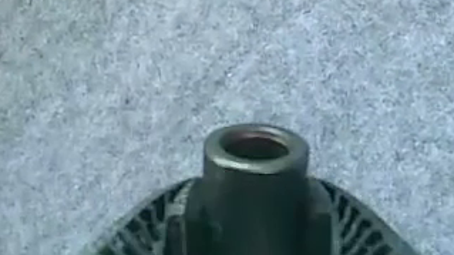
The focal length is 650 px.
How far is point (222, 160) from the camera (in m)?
0.11
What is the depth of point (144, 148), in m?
0.21
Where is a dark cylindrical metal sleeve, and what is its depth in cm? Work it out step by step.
Position in the image: (251, 187)
Opposite edges: (210, 229), (297, 233)
Apparent span = sqrt((297 - 210)^2 + (233 - 229)^2) = 87 px
Actual span: about 1.5 cm
Distance from the camera = focal length * actual span / apparent span = 650 * 1.5 / 87 = 11.2 cm
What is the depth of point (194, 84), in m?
0.21
